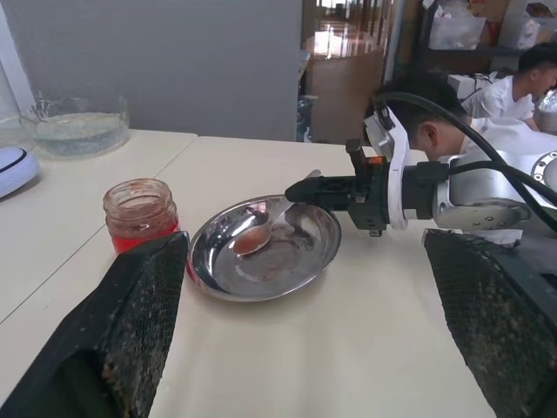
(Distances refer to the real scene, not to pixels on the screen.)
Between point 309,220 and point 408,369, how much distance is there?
159 mm

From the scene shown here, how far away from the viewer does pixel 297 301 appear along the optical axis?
289mm

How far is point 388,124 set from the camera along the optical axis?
0.984 ft

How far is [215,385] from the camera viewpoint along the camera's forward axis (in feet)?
0.747

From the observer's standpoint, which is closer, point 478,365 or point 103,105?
point 478,365

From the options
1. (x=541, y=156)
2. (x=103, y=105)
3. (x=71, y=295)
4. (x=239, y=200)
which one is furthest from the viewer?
(x=103, y=105)

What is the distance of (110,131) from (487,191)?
0.551 metres

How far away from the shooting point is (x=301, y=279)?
0.946 feet

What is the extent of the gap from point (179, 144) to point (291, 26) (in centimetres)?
30.3

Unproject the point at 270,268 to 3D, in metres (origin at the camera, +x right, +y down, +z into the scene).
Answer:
(-0.006, 0.051, 0.317)

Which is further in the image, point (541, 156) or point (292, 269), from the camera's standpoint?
point (292, 269)

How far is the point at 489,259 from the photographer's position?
2.81 inches

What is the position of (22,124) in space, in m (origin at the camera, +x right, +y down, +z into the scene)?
(-0.413, -0.145, 0.553)

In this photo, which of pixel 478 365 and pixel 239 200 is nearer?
pixel 478 365

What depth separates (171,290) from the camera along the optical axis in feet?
0.280

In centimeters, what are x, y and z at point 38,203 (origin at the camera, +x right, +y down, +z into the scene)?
(-29.8, -1.3, 42.8)

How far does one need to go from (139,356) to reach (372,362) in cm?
21.5

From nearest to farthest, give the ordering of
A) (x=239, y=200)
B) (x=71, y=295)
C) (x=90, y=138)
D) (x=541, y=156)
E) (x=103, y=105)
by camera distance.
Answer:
(x=541, y=156)
(x=71, y=295)
(x=239, y=200)
(x=90, y=138)
(x=103, y=105)

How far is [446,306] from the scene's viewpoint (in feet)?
0.292

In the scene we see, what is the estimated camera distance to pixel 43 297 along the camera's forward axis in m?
0.295

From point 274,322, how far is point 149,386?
8.26 inches

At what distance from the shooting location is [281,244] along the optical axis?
341mm
